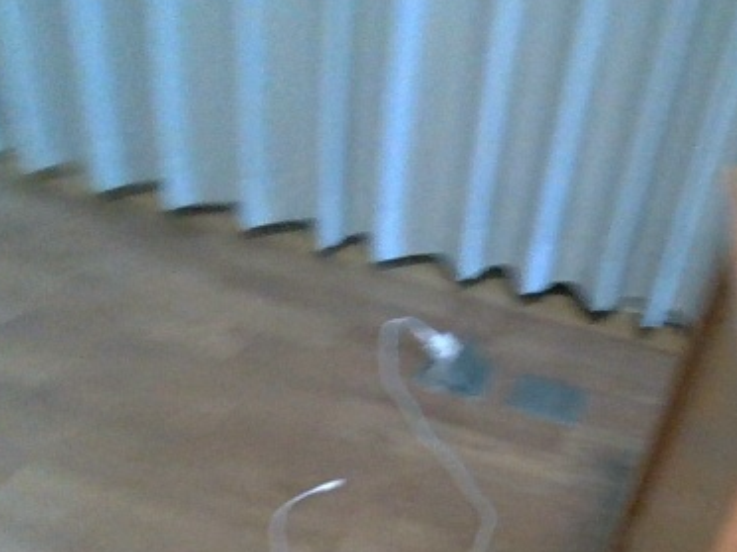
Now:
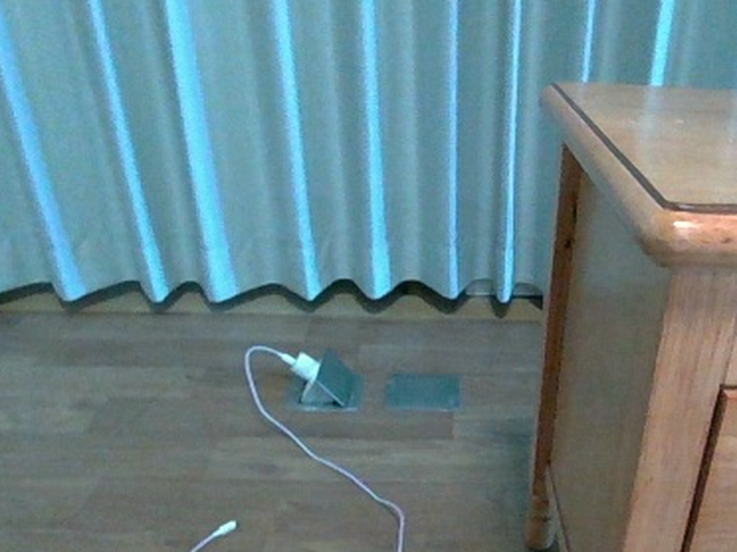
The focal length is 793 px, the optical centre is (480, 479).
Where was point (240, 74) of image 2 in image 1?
[456, 54]
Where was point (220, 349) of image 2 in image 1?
[369, 307]
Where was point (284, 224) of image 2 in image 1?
[459, 203]
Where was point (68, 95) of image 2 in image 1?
[295, 43]
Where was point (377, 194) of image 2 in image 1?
[554, 196]
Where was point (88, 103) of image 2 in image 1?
[311, 54]
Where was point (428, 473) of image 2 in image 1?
[526, 483]
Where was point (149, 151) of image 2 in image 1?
[354, 108]
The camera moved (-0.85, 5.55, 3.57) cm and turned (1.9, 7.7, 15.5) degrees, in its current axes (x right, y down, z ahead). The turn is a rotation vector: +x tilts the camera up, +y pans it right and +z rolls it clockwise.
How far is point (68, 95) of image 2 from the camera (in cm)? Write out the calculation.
Match in image 1: (295, 43)
Lens distortion: small
Without the rotation = (295, 43) rotated by (-1.9, -7.7, -15.5) degrees = (71, 137)
Disparity in y = 137 - 95 = 42 px
Pixels from centre = 137 - 479 = -342 px
Depth = (focal length * move down - pixels from centre * move ahead) / disparity = (793 * 5.55 - (-342) * 3.57) / 42 = (4401.15 - (-1220.94)) / 42 = 5622.09 / 42 = 133.9 cm
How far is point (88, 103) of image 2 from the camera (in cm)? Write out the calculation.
Match in image 1: (311, 54)
Lens distortion: small
Without the rotation = (311, 54) rotated by (-1.9, -7.7, -15.5) degrees = (91, 144)
Disparity in y = 144 - 103 = 41 px
Pixels from centre = 144 - 479 = -335 px
Depth = (focal length * move down - pixels from centre * move ahead) / disparity = (793 * 5.55 - (-335) * 3.57) / 41 = (4401.15 - (-1195.95)) / 41 = 5597.1 / 41 = 136.5 cm
